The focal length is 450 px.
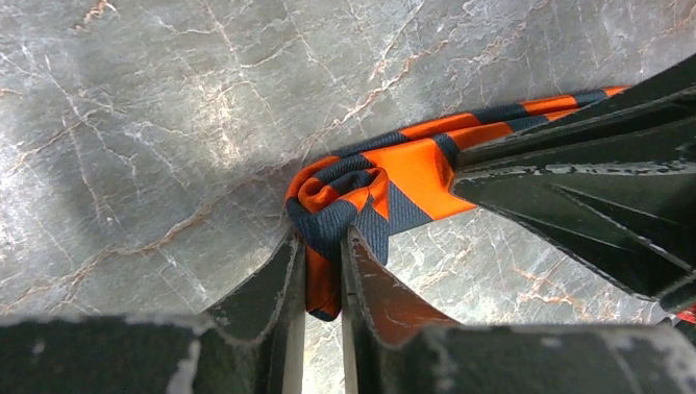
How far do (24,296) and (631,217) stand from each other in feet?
0.604

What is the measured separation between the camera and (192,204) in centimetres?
13.7

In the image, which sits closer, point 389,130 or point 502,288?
point 389,130

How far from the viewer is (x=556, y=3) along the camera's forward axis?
0.661 ft

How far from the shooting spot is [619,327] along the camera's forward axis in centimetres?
3.5

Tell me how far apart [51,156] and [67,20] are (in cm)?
3.5

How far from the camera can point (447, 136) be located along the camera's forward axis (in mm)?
177

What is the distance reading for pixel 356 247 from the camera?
12.1 centimetres

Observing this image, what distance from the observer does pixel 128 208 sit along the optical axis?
0.127 m

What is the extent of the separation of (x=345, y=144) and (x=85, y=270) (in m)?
0.091

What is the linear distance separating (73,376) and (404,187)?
146mm

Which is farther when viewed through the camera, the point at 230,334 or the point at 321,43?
the point at 321,43

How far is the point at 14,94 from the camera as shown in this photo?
0.106m

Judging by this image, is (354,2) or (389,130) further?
(389,130)

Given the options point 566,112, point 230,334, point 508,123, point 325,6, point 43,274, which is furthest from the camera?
point 566,112

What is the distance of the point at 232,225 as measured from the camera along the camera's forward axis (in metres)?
0.145

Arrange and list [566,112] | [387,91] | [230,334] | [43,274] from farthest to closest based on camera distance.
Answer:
[566,112]
[387,91]
[43,274]
[230,334]

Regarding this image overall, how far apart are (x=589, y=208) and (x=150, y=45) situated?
14.6cm

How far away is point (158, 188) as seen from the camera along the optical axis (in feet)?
0.427

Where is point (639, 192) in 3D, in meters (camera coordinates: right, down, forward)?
(0.091, -0.002, 0.144)

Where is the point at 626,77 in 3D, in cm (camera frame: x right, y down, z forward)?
(15.0, -6.4, 24.5)

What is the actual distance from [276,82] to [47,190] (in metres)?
0.071

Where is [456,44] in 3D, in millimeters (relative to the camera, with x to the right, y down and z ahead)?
(43, -60, 176)
